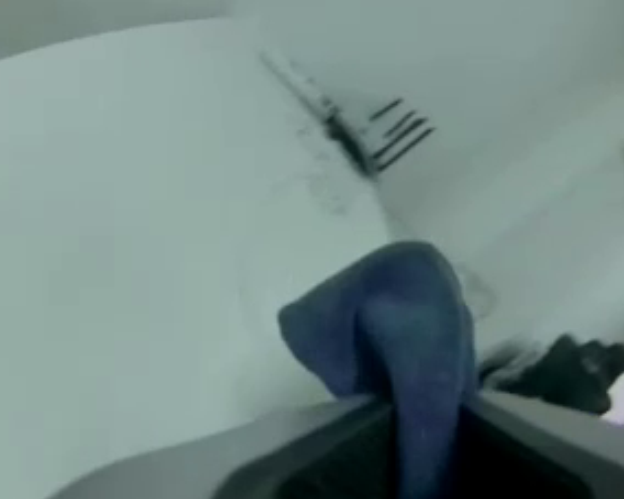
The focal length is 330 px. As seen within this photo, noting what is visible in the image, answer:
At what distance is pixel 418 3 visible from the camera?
0.80 meters

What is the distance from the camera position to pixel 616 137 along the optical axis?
2.721 ft

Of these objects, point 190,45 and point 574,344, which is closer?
point 190,45

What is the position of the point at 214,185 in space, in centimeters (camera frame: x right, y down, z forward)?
(-10.5, -6.6, 35.7)

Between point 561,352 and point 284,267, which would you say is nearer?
point 284,267

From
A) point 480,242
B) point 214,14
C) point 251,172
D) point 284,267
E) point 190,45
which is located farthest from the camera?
point 480,242

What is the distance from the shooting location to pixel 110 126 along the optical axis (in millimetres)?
282

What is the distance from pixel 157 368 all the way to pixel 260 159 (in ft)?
1.10

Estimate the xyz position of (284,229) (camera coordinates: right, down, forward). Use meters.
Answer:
(-0.034, -0.024, 0.413)

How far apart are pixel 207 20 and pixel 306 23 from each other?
1.097 ft

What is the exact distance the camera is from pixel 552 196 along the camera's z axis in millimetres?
988

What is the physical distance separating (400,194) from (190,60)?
35.76 inches

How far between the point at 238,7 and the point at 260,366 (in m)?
0.97

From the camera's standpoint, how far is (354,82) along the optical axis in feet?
3.16

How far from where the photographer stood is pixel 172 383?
0.674 ft

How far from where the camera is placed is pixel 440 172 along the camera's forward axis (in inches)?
45.19

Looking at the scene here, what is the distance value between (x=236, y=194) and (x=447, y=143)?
95.4cm

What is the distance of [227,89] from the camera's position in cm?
52.5

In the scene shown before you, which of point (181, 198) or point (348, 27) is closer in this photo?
point (181, 198)

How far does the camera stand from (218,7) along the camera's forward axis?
0.83m

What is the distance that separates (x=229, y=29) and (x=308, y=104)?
274 millimetres

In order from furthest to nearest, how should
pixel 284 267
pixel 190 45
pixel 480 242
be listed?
pixel 480 242
pixel 190 45
pixel 284 267

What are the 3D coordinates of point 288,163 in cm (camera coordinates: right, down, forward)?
(-4.0, -13.9, 54.1)
